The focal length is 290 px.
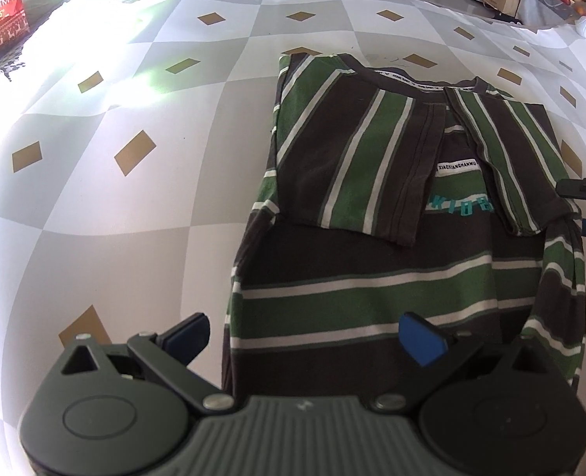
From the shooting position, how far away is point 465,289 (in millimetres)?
175

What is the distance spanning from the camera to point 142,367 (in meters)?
0.08

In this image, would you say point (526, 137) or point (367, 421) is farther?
point (526, 137)

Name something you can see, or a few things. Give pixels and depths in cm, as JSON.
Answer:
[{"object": "checkered tablecloth", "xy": [102, 173], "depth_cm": 24.9}, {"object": "striped shirt", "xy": [376, 291], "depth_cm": 17.8}]

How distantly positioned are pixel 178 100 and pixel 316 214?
0.726ft

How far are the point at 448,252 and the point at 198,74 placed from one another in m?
0.36

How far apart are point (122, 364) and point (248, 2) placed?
0.69 metres

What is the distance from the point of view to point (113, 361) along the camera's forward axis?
81 mm

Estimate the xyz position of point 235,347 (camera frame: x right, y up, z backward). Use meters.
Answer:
(-0.034, -0.064, -0.159)

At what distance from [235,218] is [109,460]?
0.18m

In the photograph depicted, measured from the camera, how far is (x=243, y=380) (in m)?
0.15

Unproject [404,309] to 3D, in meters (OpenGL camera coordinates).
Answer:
(0.071, -0.046, -0.172)

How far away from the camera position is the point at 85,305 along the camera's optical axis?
0.612ft

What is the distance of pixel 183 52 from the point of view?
374mm

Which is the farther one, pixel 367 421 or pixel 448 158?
pixel 448 158

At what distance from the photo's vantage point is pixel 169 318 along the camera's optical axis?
0.598 feet

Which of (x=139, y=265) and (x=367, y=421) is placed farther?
(x=139, y=265)

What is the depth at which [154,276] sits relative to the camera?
0.20m
